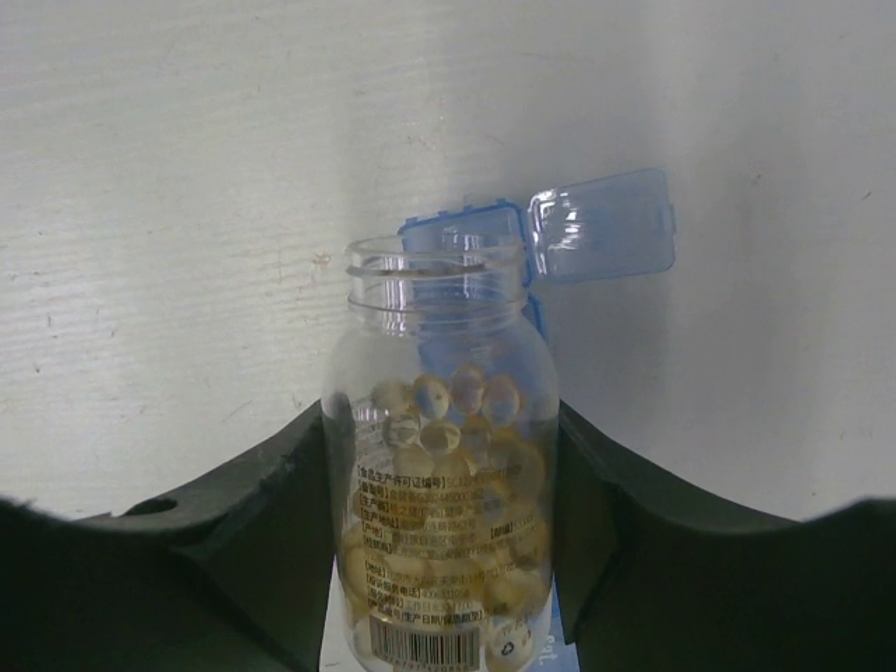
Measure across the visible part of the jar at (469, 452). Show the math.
Physical size ≈ 4.7 cm
Opposite edges: (328, 452), (555, 452)
Size in the image = 555 − 328 = 227 px
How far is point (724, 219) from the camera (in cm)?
17.9
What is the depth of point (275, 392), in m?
0.205
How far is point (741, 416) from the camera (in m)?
0.192
